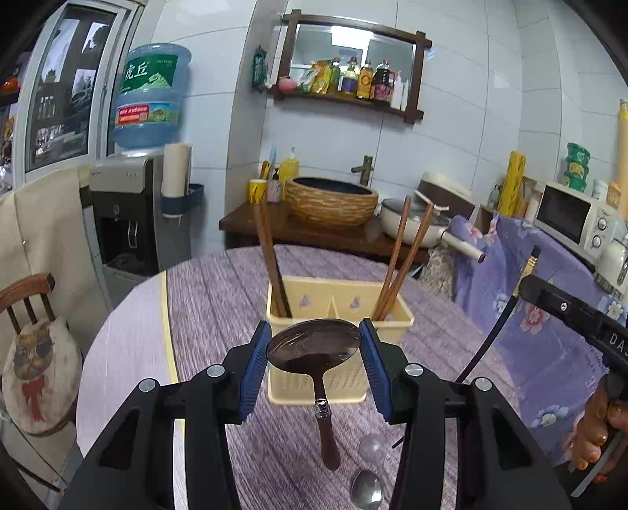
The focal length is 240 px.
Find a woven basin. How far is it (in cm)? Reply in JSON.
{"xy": [328, 202], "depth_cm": 79.8}
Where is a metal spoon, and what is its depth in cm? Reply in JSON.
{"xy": [310, 347], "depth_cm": 10.7}
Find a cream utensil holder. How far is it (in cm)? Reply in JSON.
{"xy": [313, 298], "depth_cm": 26.9}
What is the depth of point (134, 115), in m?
0.480
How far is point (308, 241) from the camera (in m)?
0.821
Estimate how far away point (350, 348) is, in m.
0.110
